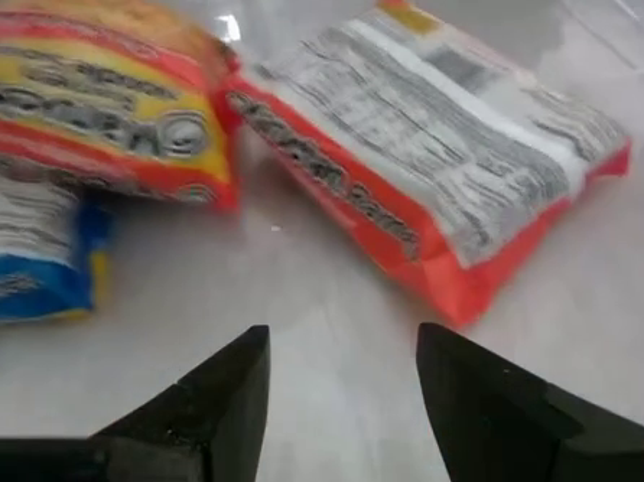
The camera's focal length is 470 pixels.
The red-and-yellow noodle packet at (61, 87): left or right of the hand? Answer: left
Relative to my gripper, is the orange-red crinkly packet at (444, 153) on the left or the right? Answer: right
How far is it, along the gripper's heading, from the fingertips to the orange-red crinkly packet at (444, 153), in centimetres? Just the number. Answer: 7.2
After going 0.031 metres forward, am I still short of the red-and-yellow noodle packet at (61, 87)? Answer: Yes
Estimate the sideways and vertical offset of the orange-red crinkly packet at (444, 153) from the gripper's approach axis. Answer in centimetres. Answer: 4.1 right; 3.4 up
